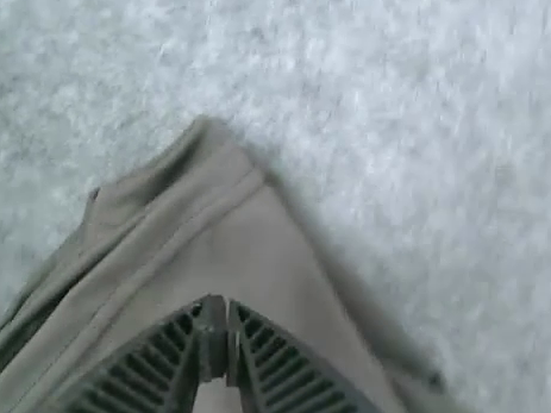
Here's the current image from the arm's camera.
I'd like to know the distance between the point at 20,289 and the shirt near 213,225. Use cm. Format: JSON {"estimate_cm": 7.9}
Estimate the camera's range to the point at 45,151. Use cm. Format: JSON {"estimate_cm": 19.9}
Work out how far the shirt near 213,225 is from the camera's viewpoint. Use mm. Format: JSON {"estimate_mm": 202}
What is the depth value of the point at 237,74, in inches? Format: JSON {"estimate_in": 8.2}
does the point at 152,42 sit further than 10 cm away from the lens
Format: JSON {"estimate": true}
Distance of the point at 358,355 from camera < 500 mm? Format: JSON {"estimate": true}
